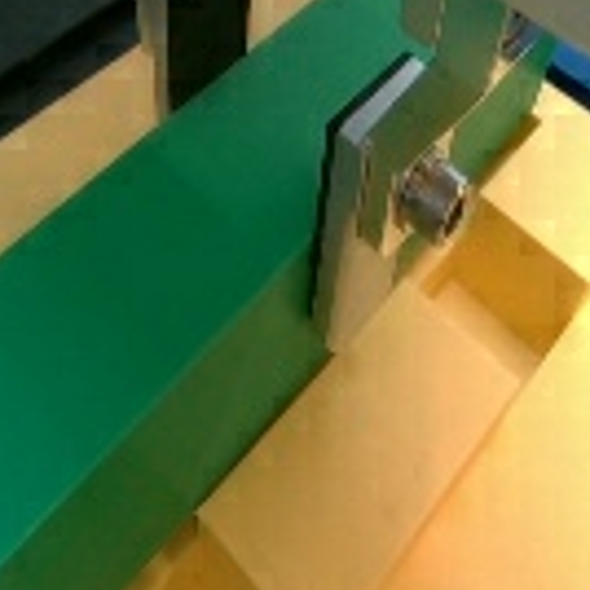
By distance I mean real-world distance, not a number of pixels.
The spot at x=424, y=85 and the spot at x=350, y=310: distance? Roughly is fine. 32 millimetres.
Estimate how far the spot at x=354, y=587 lies from the spot at x=248, y=222 in the physical scene. Roughly is fine. 56 millimetres.
Distance of the spot at x=204, y=143 from the lens? Roughly is fine. 132 millimetres.
Could you estimate how far the spot at x=354, y=587 is from the camera? Roughly is fine. 132 millimetres.
